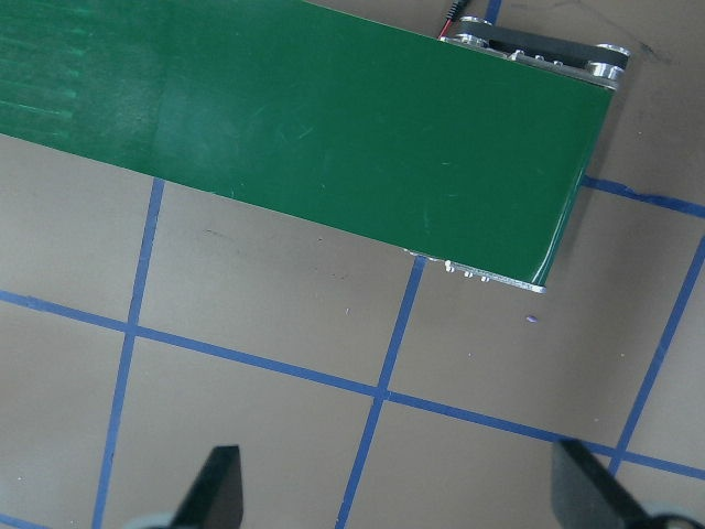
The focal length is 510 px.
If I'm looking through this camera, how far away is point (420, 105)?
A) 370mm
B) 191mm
A
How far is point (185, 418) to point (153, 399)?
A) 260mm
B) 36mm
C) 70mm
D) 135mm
B
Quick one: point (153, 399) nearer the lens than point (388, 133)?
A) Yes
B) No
B
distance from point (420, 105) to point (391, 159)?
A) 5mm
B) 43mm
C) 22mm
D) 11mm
B
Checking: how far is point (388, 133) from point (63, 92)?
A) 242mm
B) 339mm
A
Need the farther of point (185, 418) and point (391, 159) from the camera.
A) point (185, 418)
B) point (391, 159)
A
